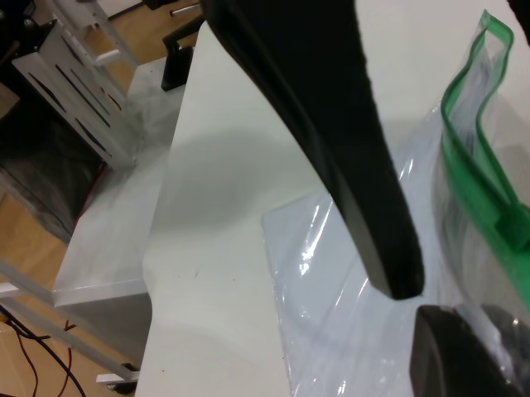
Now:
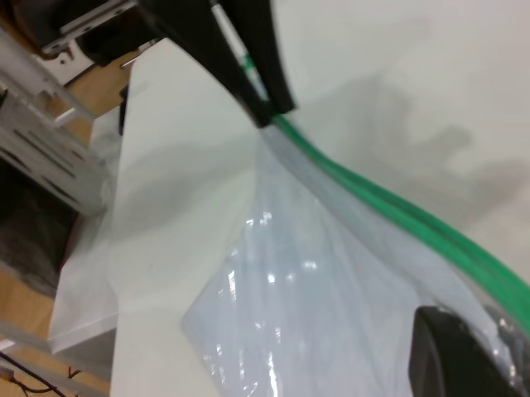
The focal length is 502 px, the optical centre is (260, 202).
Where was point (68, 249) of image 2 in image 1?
[89, 199]
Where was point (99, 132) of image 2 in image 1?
[141, 81]
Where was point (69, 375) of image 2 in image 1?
[66, 328]
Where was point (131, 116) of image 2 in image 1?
[193, 84]
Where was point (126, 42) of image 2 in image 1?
out of view
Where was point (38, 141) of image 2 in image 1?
[78, 81]
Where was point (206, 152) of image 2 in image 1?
[278, 149]
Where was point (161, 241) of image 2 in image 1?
[211, 243]
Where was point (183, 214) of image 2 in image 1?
[241, 218]
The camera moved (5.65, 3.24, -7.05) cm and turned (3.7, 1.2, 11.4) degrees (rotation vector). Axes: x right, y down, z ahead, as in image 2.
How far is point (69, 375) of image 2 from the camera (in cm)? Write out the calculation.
In image 1: (66, 328)
Lens distortion: small
With the camera's turn undone = (66, 328) rotated by (-3.7, -1.2, -11.4) degrees = (83, 402)
Disparity in y = 402 − 375 = 27 px
Pixels from centre = 402 − 202 = 200 px
Depth = (focal length × move down − pixels from centre × move ahead) ÷ disparity = (502 × 3.24 − 200 × (-7.05)) ÷ 27 = (1626.48 − (-1410)) ÷ 27 = 3036.48 ÷ 27 = 112.5 cm
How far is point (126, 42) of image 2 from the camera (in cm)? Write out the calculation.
In image 1: out of view, so can't triangulate
Depth by eye ≈ 198.1 cm
